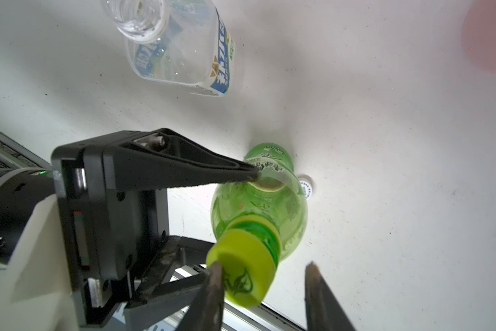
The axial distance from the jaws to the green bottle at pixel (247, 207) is 44 mm.
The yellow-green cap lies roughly 11 mm from the fingertips.
